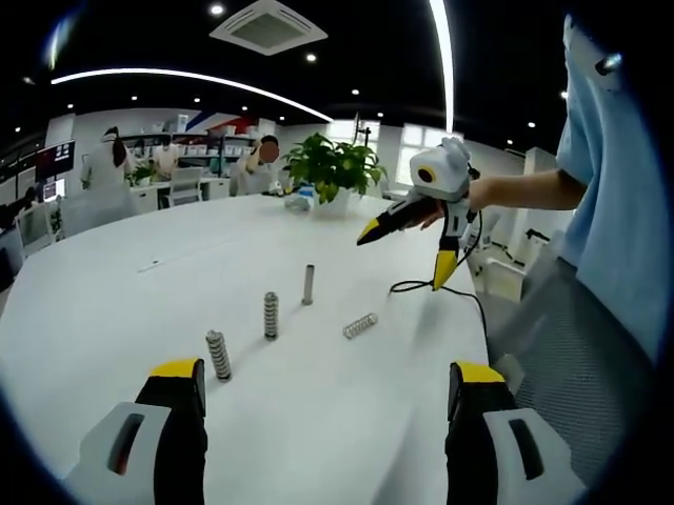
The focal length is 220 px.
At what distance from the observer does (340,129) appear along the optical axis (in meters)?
5.419

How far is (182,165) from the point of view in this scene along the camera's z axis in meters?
4.170

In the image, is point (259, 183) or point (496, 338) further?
point (259, 183)

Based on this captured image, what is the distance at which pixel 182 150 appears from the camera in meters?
4.038

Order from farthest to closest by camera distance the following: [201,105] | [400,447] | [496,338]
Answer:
[201,105]
[496,338]
[400,447]

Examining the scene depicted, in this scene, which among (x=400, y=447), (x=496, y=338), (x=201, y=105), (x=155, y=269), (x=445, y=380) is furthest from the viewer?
(x=201, y=105)

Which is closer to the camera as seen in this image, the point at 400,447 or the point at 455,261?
the point at 400,447

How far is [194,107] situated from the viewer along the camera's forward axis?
3.915m

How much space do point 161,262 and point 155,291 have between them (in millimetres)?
121

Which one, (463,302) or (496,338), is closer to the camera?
(496,338)

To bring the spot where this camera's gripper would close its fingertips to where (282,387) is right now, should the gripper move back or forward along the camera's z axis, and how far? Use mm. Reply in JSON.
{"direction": "forward", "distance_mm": 65}

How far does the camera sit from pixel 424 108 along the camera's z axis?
12.160ft

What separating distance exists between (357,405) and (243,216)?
2.443 feet

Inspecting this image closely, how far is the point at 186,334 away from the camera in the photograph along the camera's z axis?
214 mm

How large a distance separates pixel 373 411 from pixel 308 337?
0.385ft

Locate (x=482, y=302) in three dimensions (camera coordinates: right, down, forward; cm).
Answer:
(74.4, 19.9, 89.5)

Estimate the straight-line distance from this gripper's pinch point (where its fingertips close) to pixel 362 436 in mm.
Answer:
91

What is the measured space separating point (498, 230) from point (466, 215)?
5.126 m

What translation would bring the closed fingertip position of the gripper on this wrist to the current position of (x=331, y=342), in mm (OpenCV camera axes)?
(-3, 35, 131)

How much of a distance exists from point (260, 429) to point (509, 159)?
6021 mm

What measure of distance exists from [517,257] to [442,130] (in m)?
3.465

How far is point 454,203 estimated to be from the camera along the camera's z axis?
26.0 centimetres

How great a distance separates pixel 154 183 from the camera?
96.45 inches

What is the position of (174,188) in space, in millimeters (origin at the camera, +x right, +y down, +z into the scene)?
(-2090, -975, 2314)

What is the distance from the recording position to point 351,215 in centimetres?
97.8

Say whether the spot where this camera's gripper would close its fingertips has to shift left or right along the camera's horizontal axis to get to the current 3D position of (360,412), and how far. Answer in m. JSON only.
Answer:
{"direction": "right", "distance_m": 0.023}

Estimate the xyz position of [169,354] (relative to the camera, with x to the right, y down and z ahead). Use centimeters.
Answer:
(-17.6, 10.0, 18.0)
